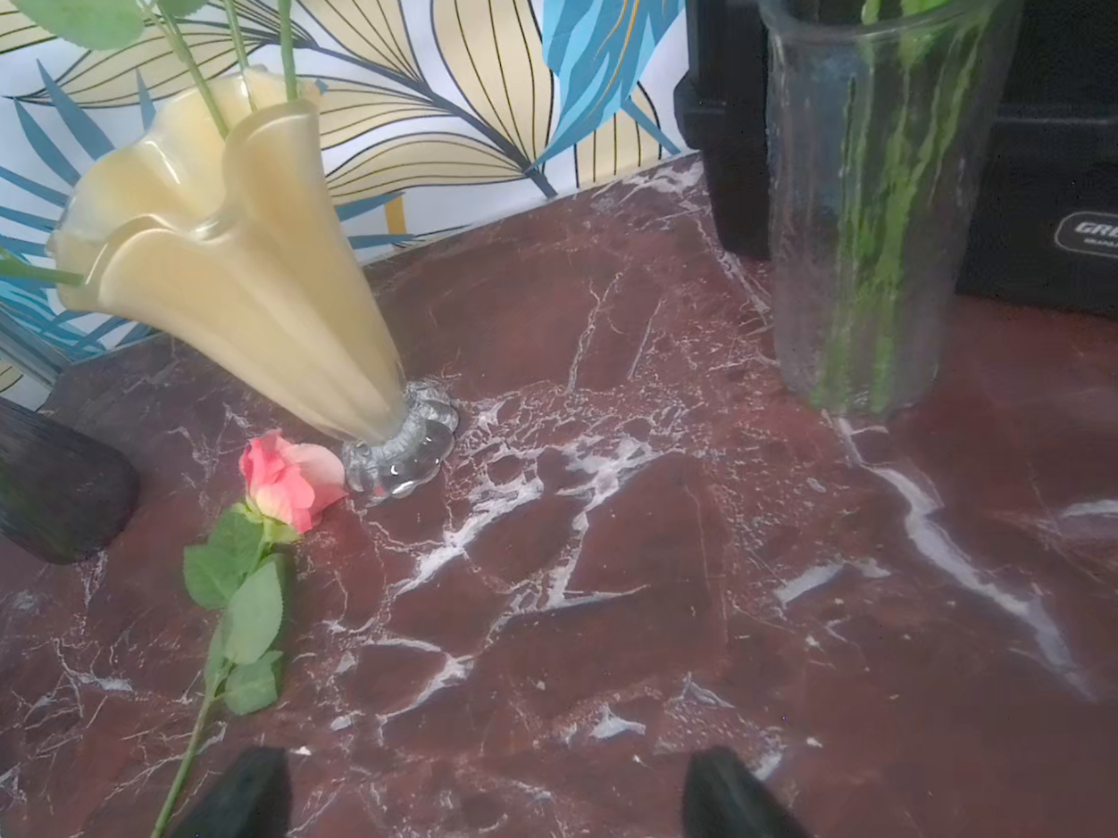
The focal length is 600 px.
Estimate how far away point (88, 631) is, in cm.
47.5
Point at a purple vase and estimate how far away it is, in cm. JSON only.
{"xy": [45, 483], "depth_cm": 48.1}
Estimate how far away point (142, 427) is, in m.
0.602
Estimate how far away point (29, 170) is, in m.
0.579
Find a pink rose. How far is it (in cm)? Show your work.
Location: (296, 476)
Edges: (242, 455), (335, 502)
Apparent span = sqrt((335 - 242)**2 + (502 - 455)**2) = 104 px
True span ~ 7.1 cm
Distance from the camera = focal length * true span / apparent span = 600 * 7.1 / 104 = 41.0 cm
